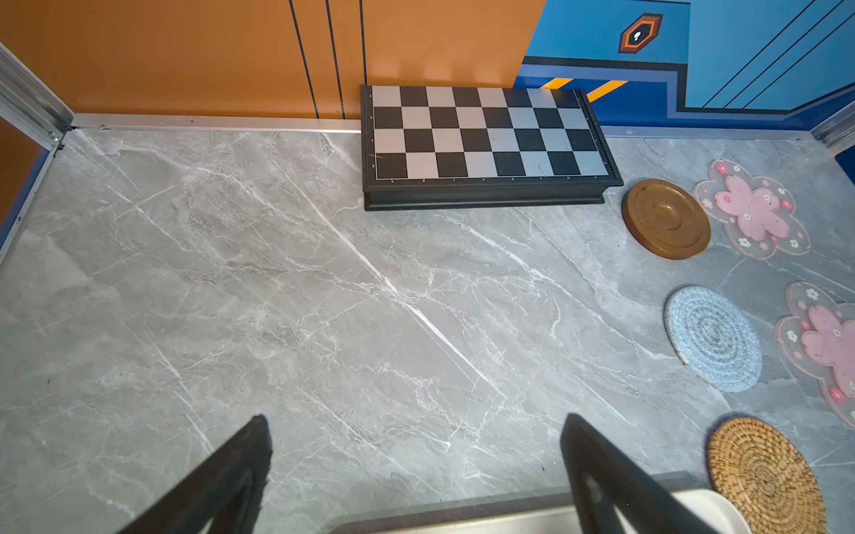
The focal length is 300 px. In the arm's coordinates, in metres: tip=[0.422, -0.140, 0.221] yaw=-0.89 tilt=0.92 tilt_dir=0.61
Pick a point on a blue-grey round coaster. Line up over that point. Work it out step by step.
Blue-grey round coaster: at (708, 327)
Where the gripper would land: (391, 423)
Error right in the image ≈ 0.357 m
Error up in the image ≈ 0.089 m
Image right, in the arm's axes = (cos(yaw), sin(yaw)) = (cos(-0.89), sin(-0.89)) = (0.629, -0.777)
Image up, in the arm's axes = (-sin(yaw), cos(yaw)) = (0.777, 0.629)
Move = error right × image right + error up × image up = 0.357 × (0.629, -0.777) + 0.089 × (0.777, 0.629) = (0.294, -0.221) m
Goal = tip + move = (0.422, -0.140) + (0.294, -0.221) = (0.716, -0.361) m
Length of the move = √(0.294² + (-0.221)²) = 0.368 m
Already lined up (within 0.02 m)? 0.368 ≥ 0.02, so no
